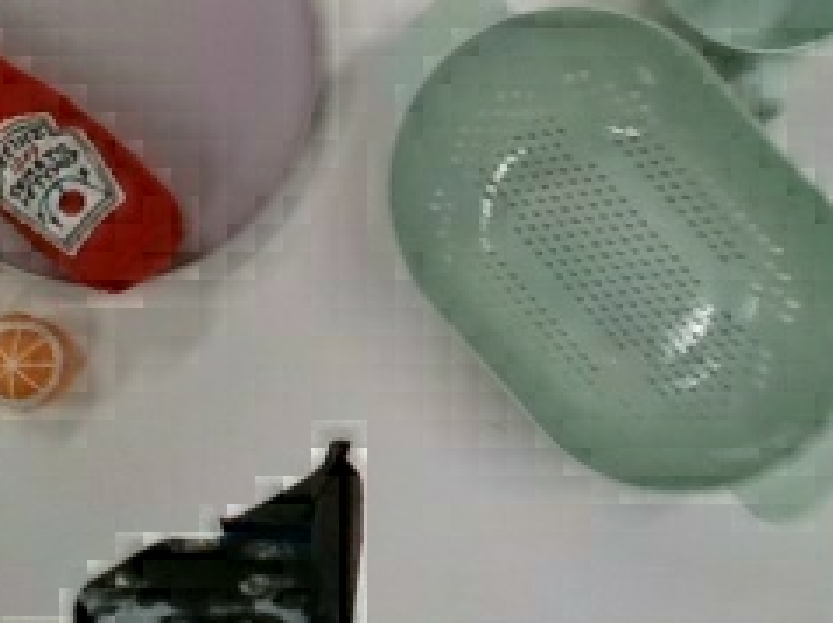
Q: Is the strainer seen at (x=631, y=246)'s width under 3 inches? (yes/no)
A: no
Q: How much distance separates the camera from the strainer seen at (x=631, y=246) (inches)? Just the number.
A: 21.0
